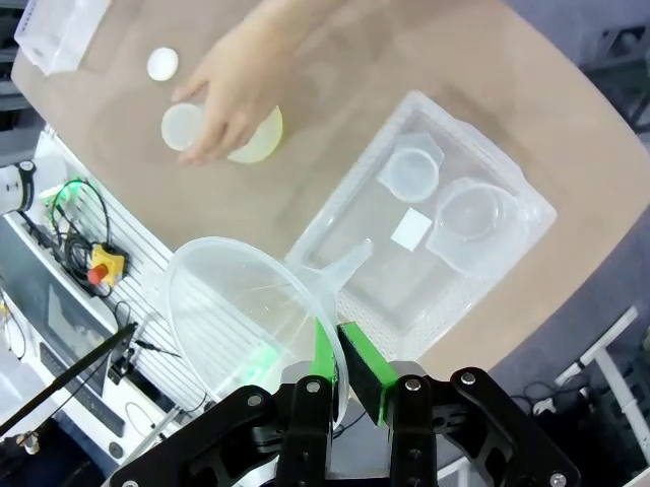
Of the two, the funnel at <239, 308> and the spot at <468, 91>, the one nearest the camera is the funnel at <239, 308>.
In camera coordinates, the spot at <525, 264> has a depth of 452 mm.
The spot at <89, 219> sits 806 mm from the camera.
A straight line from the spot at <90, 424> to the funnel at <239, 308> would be 1368 mm long.
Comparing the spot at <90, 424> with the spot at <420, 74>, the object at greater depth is the spot at <90, 424>.
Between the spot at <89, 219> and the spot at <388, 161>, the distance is 770 mm.
